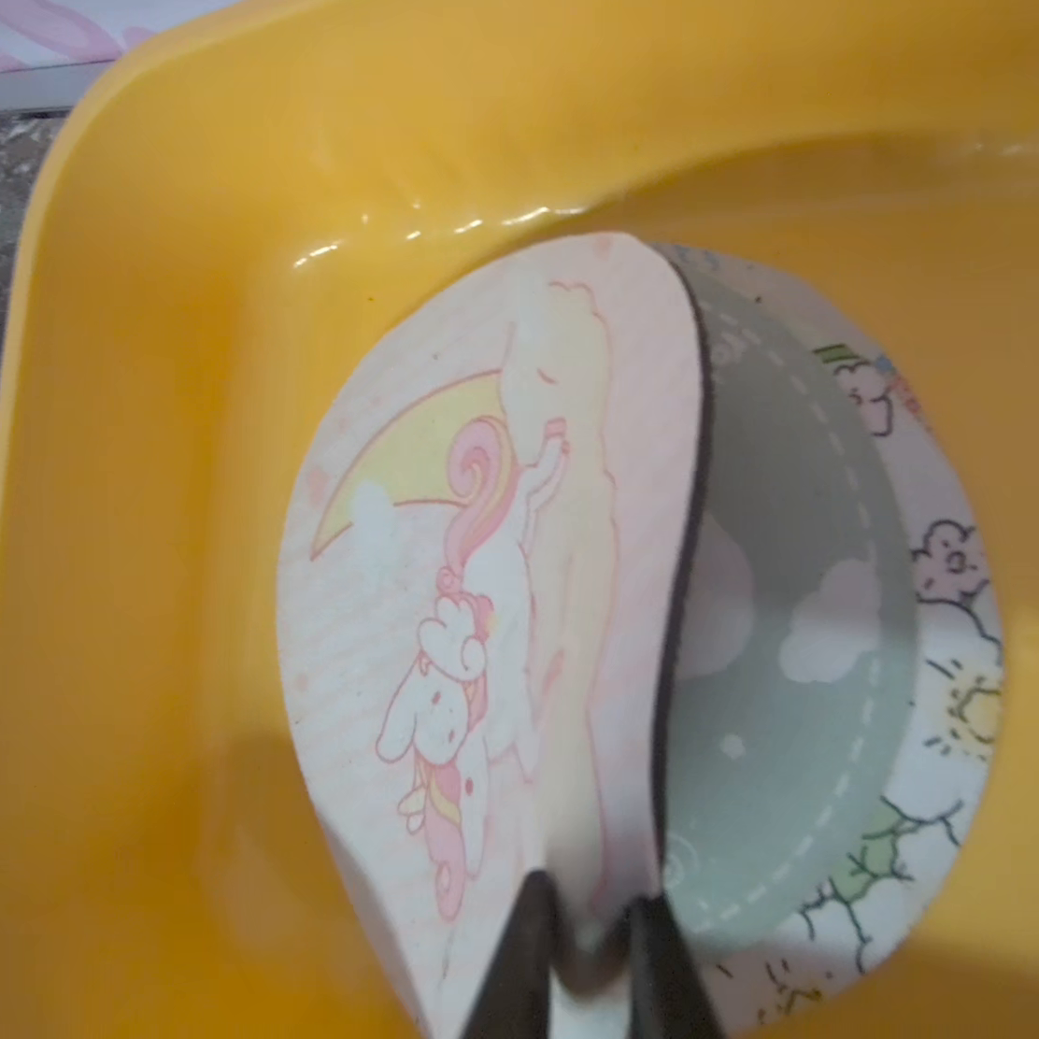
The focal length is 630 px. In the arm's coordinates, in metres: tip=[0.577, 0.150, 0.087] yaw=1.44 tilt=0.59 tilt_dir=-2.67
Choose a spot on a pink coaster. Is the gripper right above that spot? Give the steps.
Pink coaster: pixel (473, 548)
Going straight down, the gripper lands at: (617, 842)
Gap right in the image ≈ -0.056 m
Gap up in the image ≈ 0.035 m
Image right, in the arm's axes = (cos(yaw), sin(yaw)) = (cos(1.44), sin(1.44)) = (0.130, 0.991)
Image up, in the arm's axes = (-sin(yaw), cos(yaw)) = (-0.991, 0.130)
Move = gap right * image right + gap up * image up = -0.056 * (0.130, 0.991) + 0.035 * (-0.991, 0.130) = (-0.042, -0.051) m
Target = tip + move = (0.577, 0.150) + (-0.042, -0.051) = (0.535, 0.099) m
Length of the move = sqrt((-0.042)^2 + (-0.051)^2) = 0.066 m
Lined up (within 0.02 m)? 0.066 >= 0.02, so no
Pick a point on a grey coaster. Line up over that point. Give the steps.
Grey coaster: pixel (794, 599)
Going straight down, the gripper lands at: (617, 842)
Gap right in the image ≈ 0.023 m
Gap up in the image ≈ 0.027 m
Image right, in the arm's axes = (cos(yaw), sin(yaw)) = (cos(1.44), sin(1.44)) = (0.130, 0.991)
Image up, in the arm's axes = (-sin(yaw), cos(yaw)) = (-0.991, 0.130)
Move = gap right * image right + gap up * image up = 0.023 * (0.130, 0.991) + 0.027 * (-0.991, 0.130) = (-0.024, 0.026) m
Target = tip + move = (0.577, 0.150) + (-0.024, 0.026) = (0.553, 0.176) m
Length of the move = sqrt((-0.024)^2 + 0.026^2) = 0.035 m
Lined up to begin with (within 0.02 m)? 0.035 >= 0.02, so no
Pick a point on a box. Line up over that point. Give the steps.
Box: pixel (131, 403)
Going straight down, the gripper lands at: (617, 842)
Gap right in the image ≈ -0.158 m
Gap up in the image ≈ 0.072 m
Image right, in the arm's axes = (cos(yaw), sin(yaw)) = (cos(1.44), sin(1.44)) = (0.130, 0.991)
Image up, in the arm's axes = (-sin(yaw), cos(yaw)) = (-0.991, 0.130)
Move = gap right * image right + gap up * image up = -0.158 * (0.130, 0.991) + 0.072 * (-0.991, 0.130) = (-0.092, -0.147) m
Target = tip + move = (0.577, 0.150) + (-0.092, -0.147) = (0.485, 0.003) m
Length of the move = sqrt((-0.092)^2 + (-0.147)^2) = 0.173 m
Lined up to begin with (within 0.02 m)? 0.173 >= 0.02, so no
